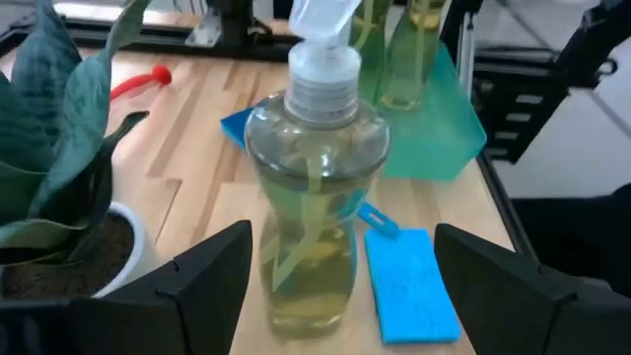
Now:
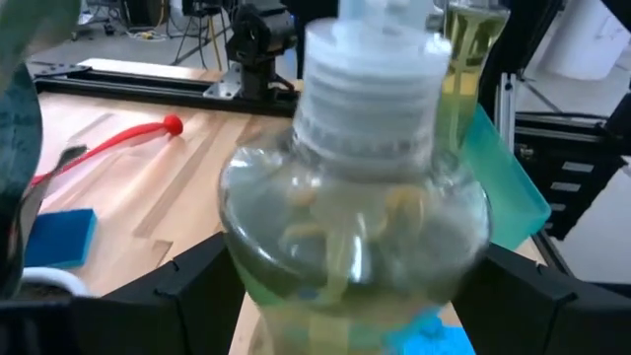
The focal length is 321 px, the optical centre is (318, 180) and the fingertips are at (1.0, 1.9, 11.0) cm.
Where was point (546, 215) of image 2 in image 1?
[483, 143]
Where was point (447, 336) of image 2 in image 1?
[401, 236]
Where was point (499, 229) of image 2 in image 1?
[447, 155]
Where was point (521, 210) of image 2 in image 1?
[466, 139]
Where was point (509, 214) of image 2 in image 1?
[457, 142]
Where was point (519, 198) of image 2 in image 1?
[465, 129]
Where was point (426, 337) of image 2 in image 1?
[386, 237]
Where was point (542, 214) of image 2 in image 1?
[481, 143]
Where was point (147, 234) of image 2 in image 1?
[159, 174]
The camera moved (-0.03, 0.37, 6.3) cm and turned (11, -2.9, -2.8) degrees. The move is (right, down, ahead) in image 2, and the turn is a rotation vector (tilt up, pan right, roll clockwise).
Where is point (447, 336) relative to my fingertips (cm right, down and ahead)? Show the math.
Match in image 1: (401, 236)
Lens distortion: small
Without the rotation = (401, 236) rotated by (-11, 2.9, 2.8) degrees = (419, 309)
Parallax in x = 419 - 447 = -28 px
Pixels from centre = 419 - 318 = 101 px
Depth = (focal length × move right - pixels from centre × move ahead) / parallax = (321 × (-0.03) - 101 × 6.3) / (-28) = (-9.63 - 636.3) / (-28) = -645.93 / (-28) = 23.1 cm
Right of the camera ≈ 9.4 cm
Down from the camera ≈ 11.4 cm
From the fingertips = (right, down, depth) - fingertips = (9.4, 11.4, 23.1) - (1.0, 1.9, 11.0) = (8.4, 9.5, 12.1) cm
Would closing now pinch that exact spot? no
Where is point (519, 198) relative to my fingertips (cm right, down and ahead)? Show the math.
Match in image 1: (465, 129)
Lens distortion: small
Without the rotation = (465, 129) rotated by (-11, 2.9, 2.8) degrees = (484, 198)
Parallax in x = 484 - 519 = -35 px
Pixels from centre = 484 - 318 = 166 px
Depth = (focal length × move right - pixels from centre × move ahead) / parallax = (321 × (-0.03) - 166 × 6.3) / (-35) = (-9.63 - 1045.8) / (-35) = -1055.43 / (-35) = 30.2 cm
Right of the camera ≈ 19.1 cm
Down from the camera ≈ 1.7 cm
From the fingertips = (right, down, depth) - fingertips = (19.1, 1.7, 30.2) - (1.0, 1.9, 11.0) = (18.1, -0.2, 19.2) cm
Would closing now pinch that exact spot? no
